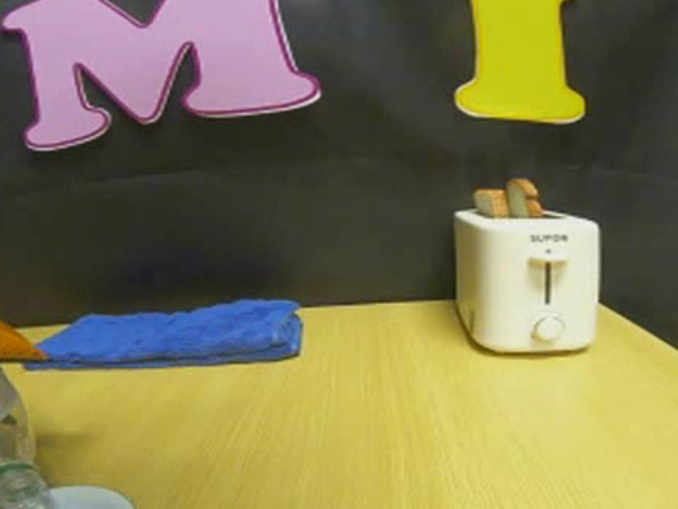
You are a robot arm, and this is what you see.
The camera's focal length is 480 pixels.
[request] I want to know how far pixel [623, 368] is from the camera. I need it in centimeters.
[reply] 40.5
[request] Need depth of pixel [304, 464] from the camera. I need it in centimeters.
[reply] 28.6
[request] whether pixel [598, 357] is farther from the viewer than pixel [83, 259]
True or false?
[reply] False
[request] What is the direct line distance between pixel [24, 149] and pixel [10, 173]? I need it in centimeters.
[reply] 4.8
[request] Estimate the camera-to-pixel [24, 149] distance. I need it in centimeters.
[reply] 52.7
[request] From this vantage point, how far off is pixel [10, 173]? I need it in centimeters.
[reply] 54.0
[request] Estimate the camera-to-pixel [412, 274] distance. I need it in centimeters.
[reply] 64.1
